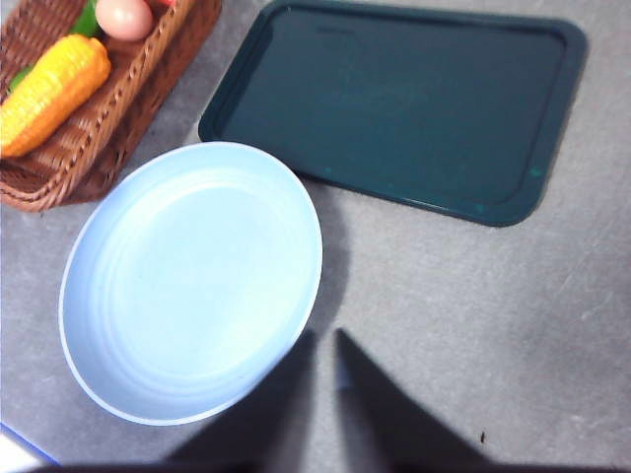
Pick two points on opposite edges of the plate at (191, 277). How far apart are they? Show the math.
Actual size ~ 19.3 cm
Opposite edges: (86, 393), (291, 172)
Size in pixels = sqrt((291 - 86)**2 + (393 - 172)**2) = 301 px
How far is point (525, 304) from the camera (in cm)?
26.1
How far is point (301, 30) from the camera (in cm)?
38.8
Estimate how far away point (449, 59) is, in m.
0.333
